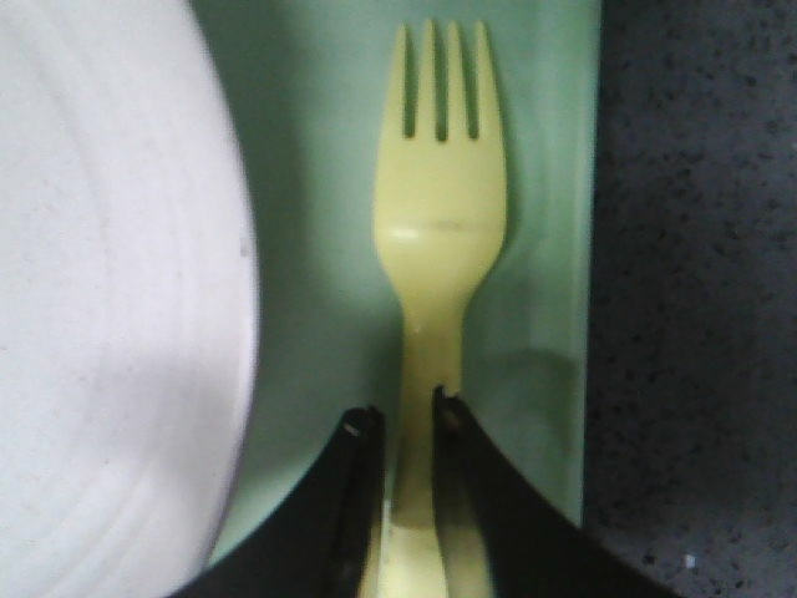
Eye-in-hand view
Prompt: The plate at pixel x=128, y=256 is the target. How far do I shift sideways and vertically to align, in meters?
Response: 0.058 to the left, 0.032 up

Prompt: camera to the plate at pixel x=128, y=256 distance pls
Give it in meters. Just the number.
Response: 0.127

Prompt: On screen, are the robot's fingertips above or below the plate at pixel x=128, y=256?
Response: below

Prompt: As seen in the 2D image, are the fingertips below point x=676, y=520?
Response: no

